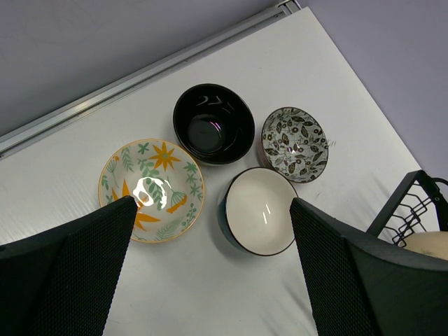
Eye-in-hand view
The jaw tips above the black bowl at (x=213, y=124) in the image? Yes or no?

No

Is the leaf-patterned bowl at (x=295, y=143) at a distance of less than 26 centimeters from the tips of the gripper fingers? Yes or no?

No

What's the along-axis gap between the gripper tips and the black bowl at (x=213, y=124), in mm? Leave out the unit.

227

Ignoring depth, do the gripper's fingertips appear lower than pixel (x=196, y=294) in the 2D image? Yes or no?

No

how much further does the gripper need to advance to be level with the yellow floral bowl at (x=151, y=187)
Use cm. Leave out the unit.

13

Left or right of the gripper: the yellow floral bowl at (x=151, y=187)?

left

